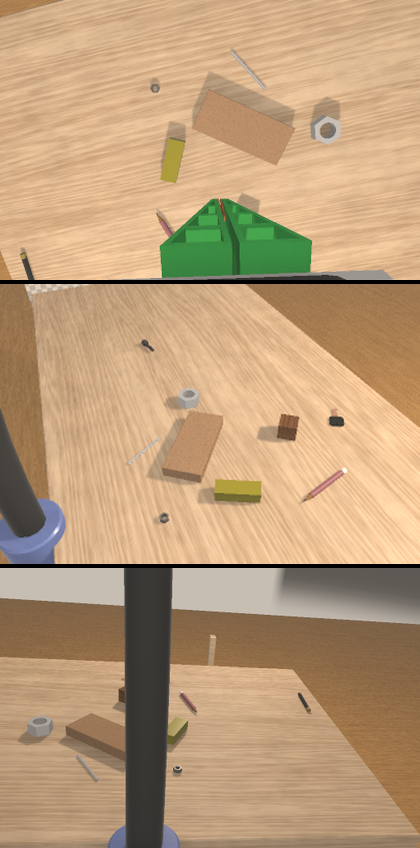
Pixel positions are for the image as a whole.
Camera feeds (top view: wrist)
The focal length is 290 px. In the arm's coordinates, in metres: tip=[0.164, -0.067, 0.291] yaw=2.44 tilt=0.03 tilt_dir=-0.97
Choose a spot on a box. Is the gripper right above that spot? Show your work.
Box: at (242, 127)
Spot straight below the gripper: (211, 141)
Gap right in the image ≈ 0.049 m
Gap up in the image ≈ 0.023 m
Image right, in the arm's axes = (cos(yaw), sin(yaw)) = (cos(2.44), sin(2.44)) = (-0.764, 0.645)
Image up, in the arm's axes = (-sin(yaw), cos(yaw)) = (-0.645, -0.764)
Move = gap right * image right + gap up * image up = 0.049 * (-0.764, 0.645) + 0.023 * (-0.645, -0.764) = (-0.052, 0.014) m
Target = tip + move = (0.164, -0.067) + (-0.052, 0.014) = (0.112, -0.053) m
Distance to move = sqrt((-0.052)^2 + 0.014^2) = 0.054 m
Lined up (within 0.02 m)? 0.054 >= 0.02, so no
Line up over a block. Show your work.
Block: at (172, 160)
Spot straight below the gripper: (211, 141)
Gap right in the image ≈ -0.063 m
Gap up in the image ≈ -0.025 m
Image right, in the arm's axes = (cos(yaw), sin(yaw)) = (cos(2.44), sin(2.44)) = (-0.764, 0.645)
Image up, in the arm's axes = (-sin(yaw), cos(yaw)) = (-0.645, -0.764)
Move = gap right * image right + gap up * image up = -0.063 * (-0.764, 0.645) + (-0.025) * (-0.645, -0.764) = (0.064, -0.022) m
Target = tip + move = (0.164, -0.067) + (0.064, -0.022) = (0.228, -0.089) m
Distance to move = sqrt(0.064^2 + (-0.022)^2) = 0.068 m
Lined up already (within 0.02 m)? 0.068 >= 0.02, so no
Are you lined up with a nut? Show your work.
Nut: at (332, 134)
Spot straight below the gripper: (211, 141)
Gap right in the image ≈ 0.189 m
Gap up in the image ≈ 0.007 m
Image right, in the arm's axes = (cos(yaw), sin(yaw)) = (cos(2.44), sin(2.44)) = (-0.764, 0.645)
Image up, in the arm's axes = (-sin(yaw), cos(yaw)) = (-0.645, -0.764)
Move = gap right * image right + gap up * image up = 0.189 * (-0.764, 0.645) + 0.007 * (-0.645, -0.764) = (-0.149, 0.117) m
Target = tip + move = (0.164, -0.067) + (-0.149, 0.117) = (0.015, 0.050) m
Distance to move = sqrt((-0.149)^2 + 0.117^2) = 0.189 m
Lined up (within 0.02 m)? 0.189 >= 0.02, so no
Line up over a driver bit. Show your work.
Driver bit: at (248, 70)
Spot straight below the gripper: (211, 141)
Gap right in the image ≈ 0.060 m
Gap up in the image ≈ 0.109 m
Image right, in the arm's axes = (cos(yaw), sin(yaw)) = (cos(2.44), sin(2.44)) = (-0.764, 0.645)
Image up, in the arm's axes = (-sin(yaw), cos(yaw)) = (-0.645, -0.764)
Move = gap right * image right + gap up * image up = 0.060 * (-0.764, 0.645) + 0.109 * (-0.645, -0.764) = (-0.116, -0.045) m
Target = tip + move = (0.164, -0.067) + (-0.116, -0.045) = (0.048, -0.112) m
Distance to move = sqrt((-0.116)^2 + (-0.045)^2) = 0.124 m
Lined up already (within 0.02 m)? 0.124 >= 0.02, so no
